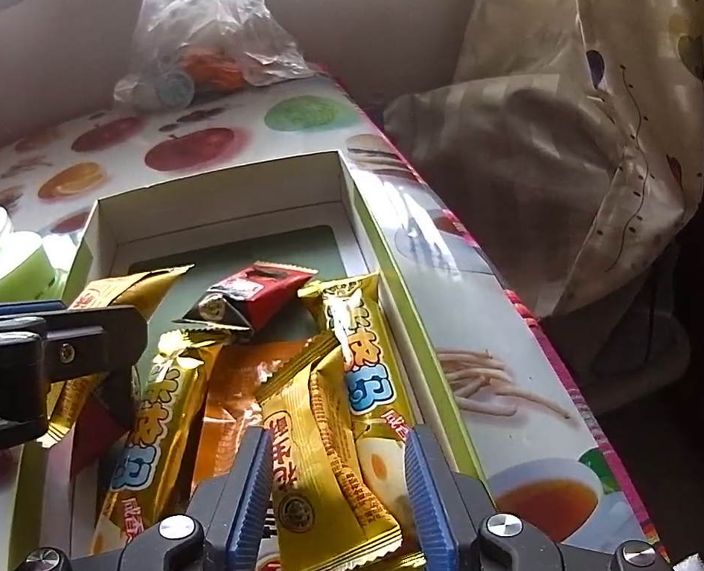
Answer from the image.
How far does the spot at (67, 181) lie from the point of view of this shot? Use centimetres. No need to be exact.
36 centimetres

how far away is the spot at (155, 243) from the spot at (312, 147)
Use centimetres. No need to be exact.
15 centimetres

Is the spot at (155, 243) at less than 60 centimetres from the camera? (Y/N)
Y

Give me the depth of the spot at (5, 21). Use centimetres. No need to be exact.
42 centimetres

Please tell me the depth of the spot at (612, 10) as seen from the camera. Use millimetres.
385 millimetres

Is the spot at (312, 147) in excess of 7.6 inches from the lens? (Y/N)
Y

